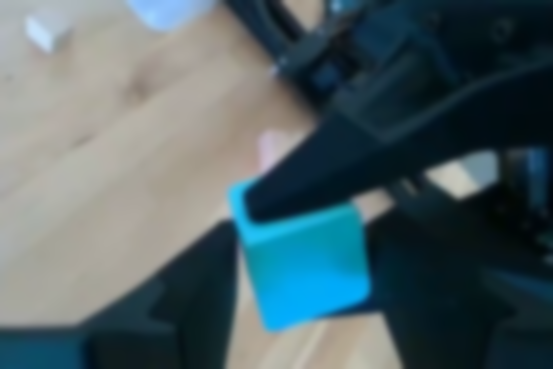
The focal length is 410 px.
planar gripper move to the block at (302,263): 0.1 cm to the left, 0.2 cm down
